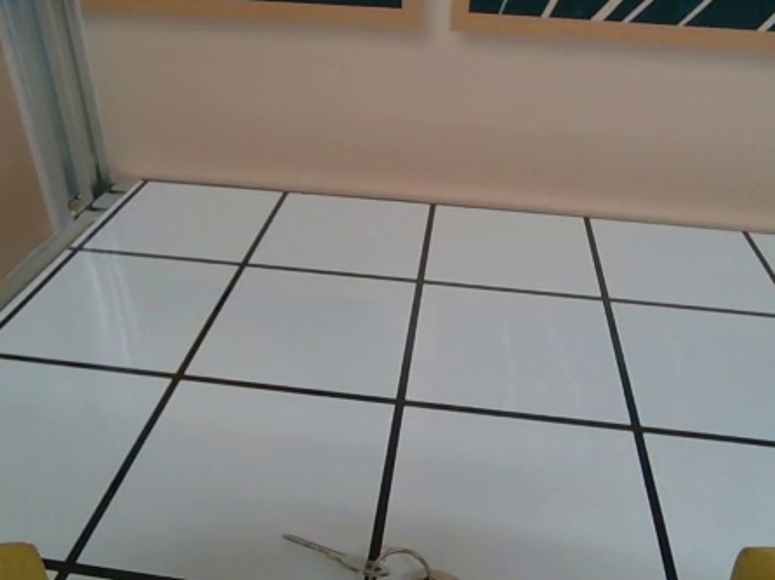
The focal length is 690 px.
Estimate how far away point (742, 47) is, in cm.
41.4
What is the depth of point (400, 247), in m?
0.41
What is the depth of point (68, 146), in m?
0.49
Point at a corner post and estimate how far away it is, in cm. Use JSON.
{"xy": [42, 66], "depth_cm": 45.2}
